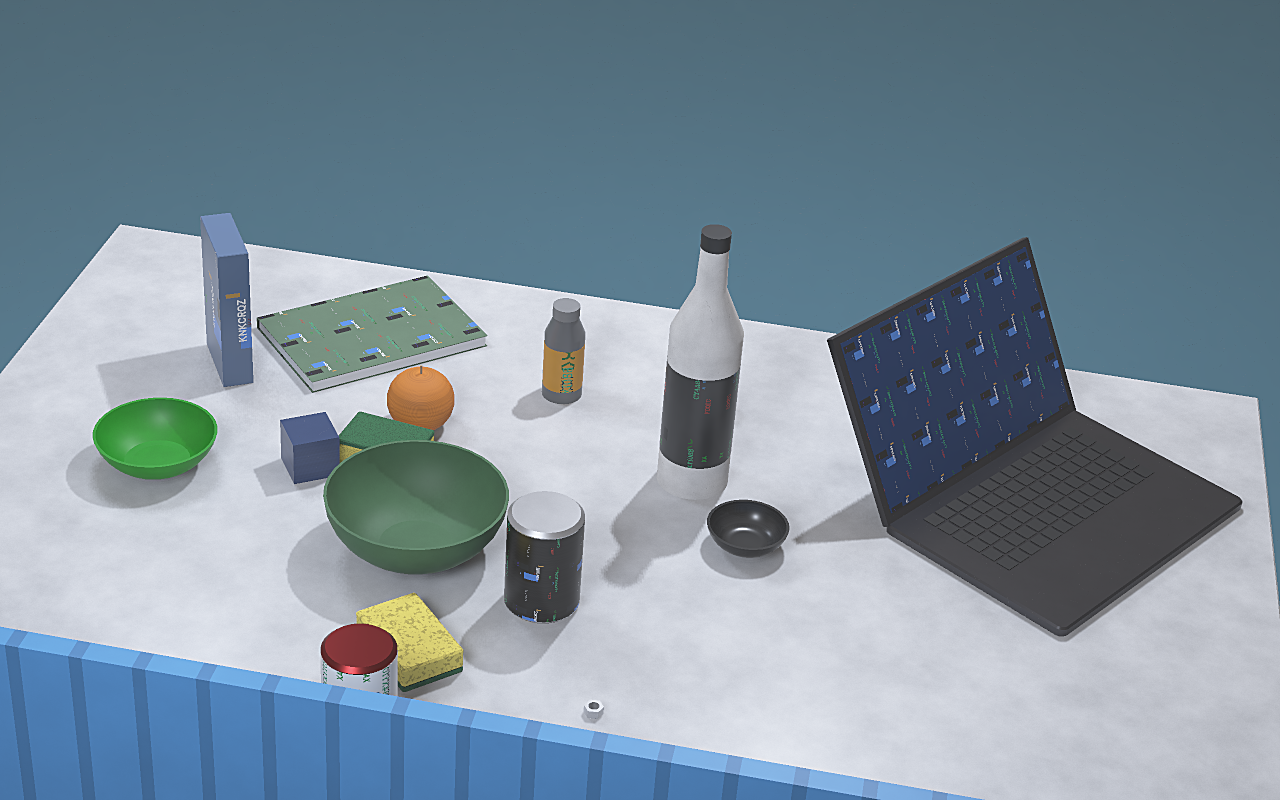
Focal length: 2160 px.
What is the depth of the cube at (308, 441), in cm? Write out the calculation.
True span ≈ 6.8 cm
Edge pixels: (304, 415), (315, 479)
Apparent span = √((315 - 304)² + (479 - 415)²) = 65 px
Depth = focal length · true span / apparent span = 2160 · 6.8 / 65 = 226.0 cm
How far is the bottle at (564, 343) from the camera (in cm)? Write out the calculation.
True span ≈ 12.2 cm
Edge pixels: (561, 403), (567, 298)
Apparent span = √((567 - 561)² + (403 - 298)²) = 105 px
Depth = focal length · true span / apparent span = 2160 · 12.2 / 105 = 251.0 cm
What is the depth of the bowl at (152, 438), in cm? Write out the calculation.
True span ≈ 12.4 cm
Edge pixels: (94, 443), (216, 434)
Apparent span = √((216 - 94)² + (443 - 434)²) = 122 px
Depth = focal length · true span / apparent span = 2160 · 12.4 / 122 = 219.5 cm
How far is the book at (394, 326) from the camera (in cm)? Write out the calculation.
True span ≈ 22.3 cm
Edge pixels: (281, 355), (462, 310)
Apparent span = √((462 - 281)² + (355 - 310)²) = 187 px
Depth = focal length · true span / apparent span = 2160 · 22.3 / 187 = 257.6 cm
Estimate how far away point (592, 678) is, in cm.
202.4
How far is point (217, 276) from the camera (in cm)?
230.8
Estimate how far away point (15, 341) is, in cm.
363.5
